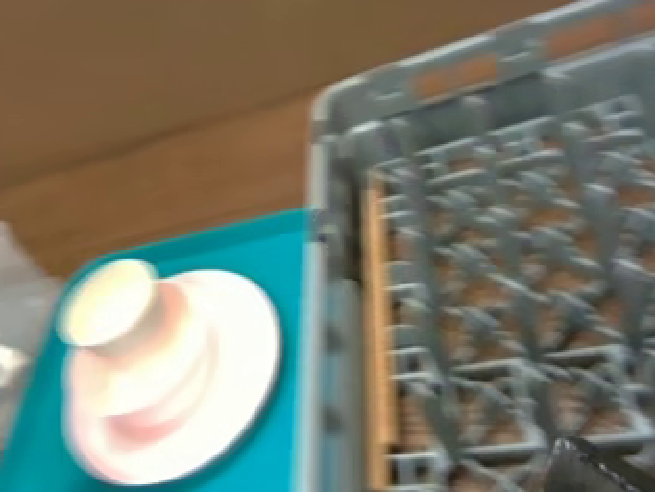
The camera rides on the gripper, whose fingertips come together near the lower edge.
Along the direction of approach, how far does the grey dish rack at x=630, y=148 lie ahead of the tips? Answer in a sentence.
For the fingertips to be even with the grey dish rack, the arm must advance 13.8 inches.
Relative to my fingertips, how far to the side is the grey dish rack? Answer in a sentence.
Lining my fingers up with the grey dish rack takes a sideways move of 10.6 inches right.
